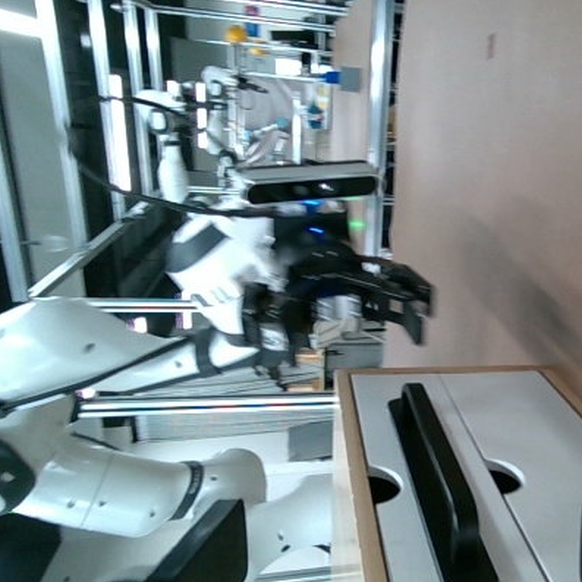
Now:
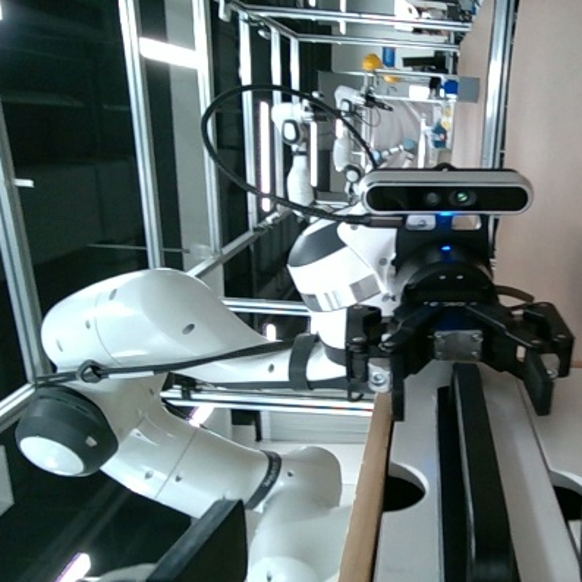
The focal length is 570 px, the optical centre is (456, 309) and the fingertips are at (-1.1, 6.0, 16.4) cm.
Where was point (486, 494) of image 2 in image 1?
[457, 484]
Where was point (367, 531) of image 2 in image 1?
[369, 519]
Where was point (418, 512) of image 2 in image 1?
[400, 501]
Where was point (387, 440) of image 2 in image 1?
[361, 449]
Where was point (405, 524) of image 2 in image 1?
[393, 510]
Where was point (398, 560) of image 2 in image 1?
[396, 536]
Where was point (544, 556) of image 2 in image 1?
[491, 518]
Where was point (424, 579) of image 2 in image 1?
[417, 545]
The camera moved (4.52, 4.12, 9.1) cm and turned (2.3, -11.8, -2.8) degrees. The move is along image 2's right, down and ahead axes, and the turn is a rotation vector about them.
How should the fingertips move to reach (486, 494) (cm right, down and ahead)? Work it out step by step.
Same point in image 1: (457, 484)
Lens distortion: small
With the camera's turn undone = (457, 484) rotated by (-2.3, 11.8, 2.8) degrees = (567, 516)
Parallax in x = 567 - 486 = 81 px
Pixels from centre = 567 - 456 = 111 px
Depth = (focal length * move right - pixels from centre * move ahead) / parallax = (570 * 4.52 - 111 * 9.1) / 81 = (2576.4 - 1010.1) / 81 = 1566.3 / 81 = 19.3 cm
Right of the camera = (x - centre x) * depth / focal length = (486 - 456) * 19.3 / 570 = 1.0 cm
Down from the camera = (y - centre y) * depth / focal length = (494 - 309) * 19.3 / 570 = 6.3 cm
Offset = (right, down, depth) - fingertips = (1.0, 6.3, 19.3) - (-1.1, 6.0, 16.4) = (2.1, 0.3, 2.9) cm
If I closed now, would that point be between the fingertips? no
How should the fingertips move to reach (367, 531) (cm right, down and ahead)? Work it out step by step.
Same point in image 1: (369, 519)
Lens distortion: small
With the camera's turn undone = (369, 519) rotated by (-2.3, 11.8, 2.8) degrees = (476, 541)
Parallax in x = 476 - 367 = 109 px
Pixels from centre = 476 - 456 = 20 px
Depth = (focal length * move right - pixels from centre * move ahead) / parallax = (570 * 4.52 - 20 * 9.1) / 109 = (2576.4 - 182) / 109 = 2394.4 / 109 = 22.0 cm
Right of the camera = (x - centre x) * depth / focal length = (367 - 456) * 22.0 / 570 = -3.4 cm
Down from the camera = (y - centre y) * depth / focal length = (531 - 309) * 22.0 / 570 = 8.6 cm
Offset = (right, down, depth) - fingertips = (-3.4, 8.6, 22.0) - (-1.1, 6.0, 16.4) = (-2.3, 2.6, 5.6) cm
If I closed now, would that point be between the fingertips? no
